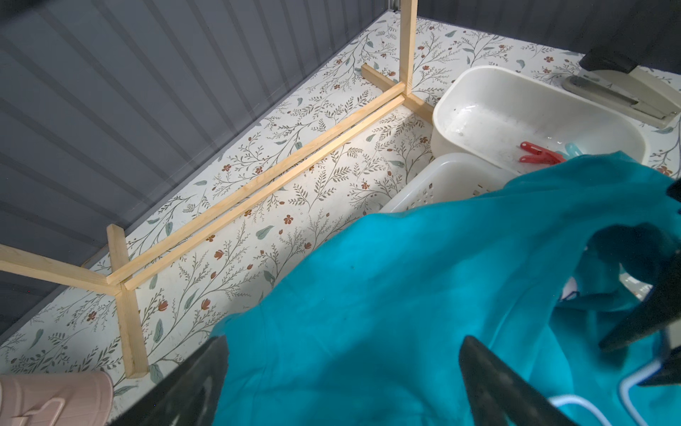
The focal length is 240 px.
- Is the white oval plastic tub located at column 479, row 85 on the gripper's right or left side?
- Confirmed: right.
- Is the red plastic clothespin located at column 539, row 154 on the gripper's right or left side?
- Confirmed: right.
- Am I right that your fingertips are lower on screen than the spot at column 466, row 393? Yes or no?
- No.
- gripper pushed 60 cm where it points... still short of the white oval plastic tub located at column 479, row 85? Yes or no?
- No
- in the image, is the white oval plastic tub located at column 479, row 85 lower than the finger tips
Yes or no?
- No.
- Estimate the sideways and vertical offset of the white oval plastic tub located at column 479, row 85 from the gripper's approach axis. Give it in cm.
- You'd move 22.6 cm right and 8.6 cm up.
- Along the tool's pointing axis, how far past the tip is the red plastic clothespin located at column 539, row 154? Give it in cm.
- The red plastic clothespin located at column 539, row 154: 30.1 cm.
